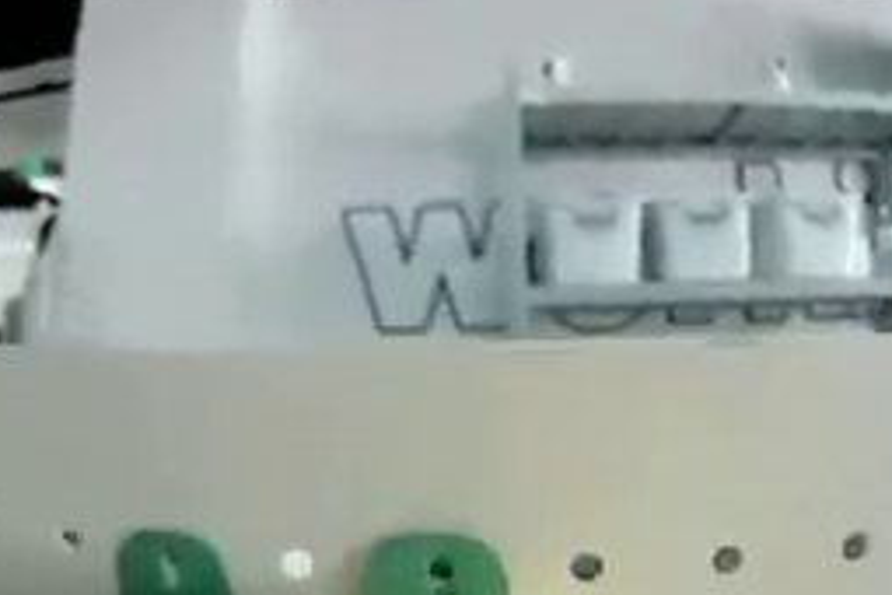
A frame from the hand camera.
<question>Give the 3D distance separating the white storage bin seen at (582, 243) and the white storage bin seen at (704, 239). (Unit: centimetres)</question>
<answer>35.2 cm</answer>
